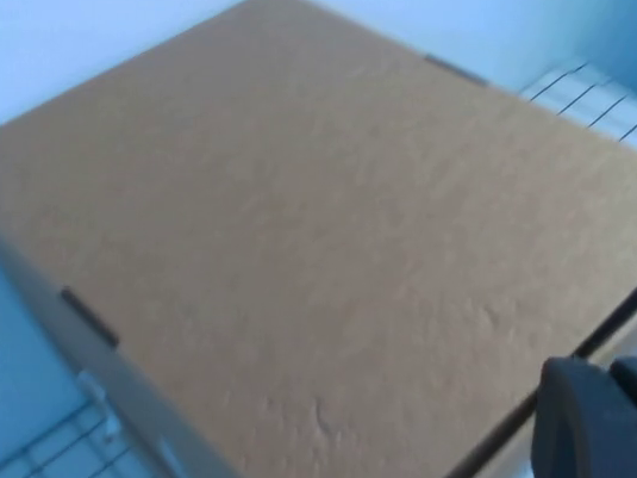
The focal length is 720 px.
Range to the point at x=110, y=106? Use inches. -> About 18.6 in.
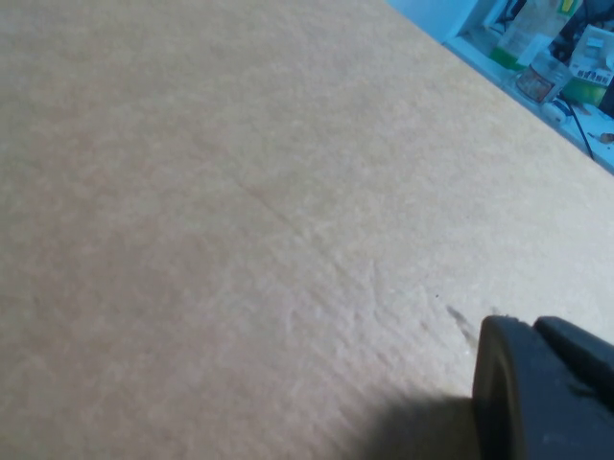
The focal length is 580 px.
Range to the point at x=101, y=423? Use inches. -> About 4.0 in.
